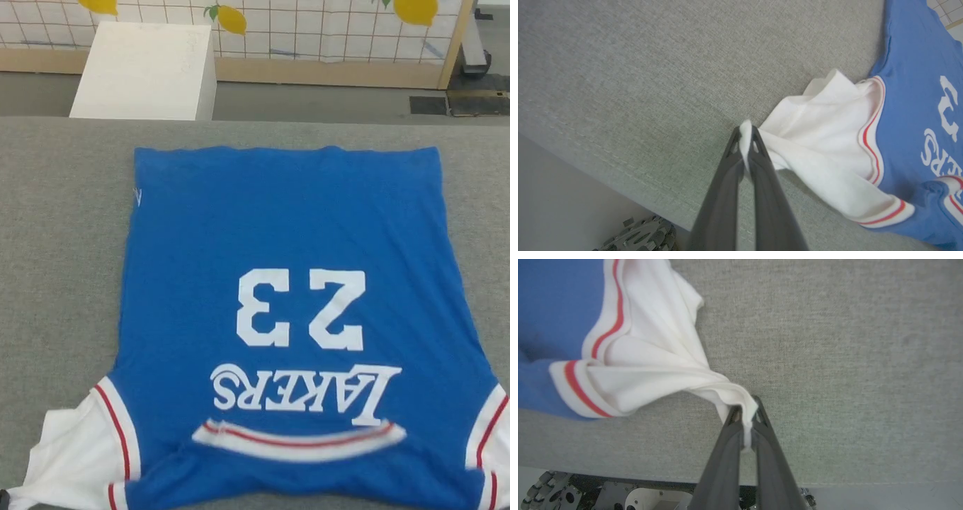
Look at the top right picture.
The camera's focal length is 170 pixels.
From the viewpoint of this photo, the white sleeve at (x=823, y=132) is 126 mm away.
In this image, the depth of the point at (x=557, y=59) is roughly 94 mm.
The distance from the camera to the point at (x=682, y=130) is 110 mm.
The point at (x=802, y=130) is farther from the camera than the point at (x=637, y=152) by 20 mm.
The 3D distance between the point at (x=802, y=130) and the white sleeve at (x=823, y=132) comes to 17 mm.
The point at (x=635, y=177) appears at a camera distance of 104 mm.
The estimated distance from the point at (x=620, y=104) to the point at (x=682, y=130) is 40 mm.
